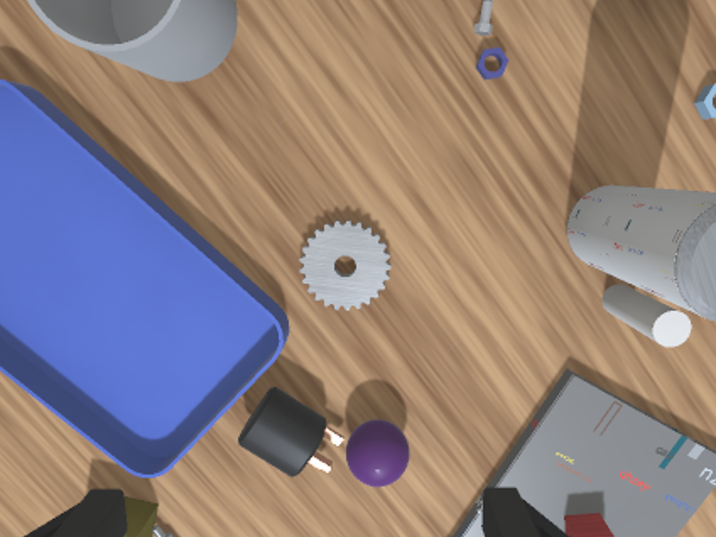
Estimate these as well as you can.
**Seen from the camera, which is farther off, the can @ 693,247 or the plug @ 287,434?**
The plug is the farther one.

**I'd like the distance from the camera to the ball @ 377,453.**
Around 32.9cm.

**camera to the cylinder @ 647,314 distance pls**
About 28.9cm from the camera.

**How long would a straight line from the mug @ 134,5 to the gear @ 338,282 be?**
Just about 20.6cm.

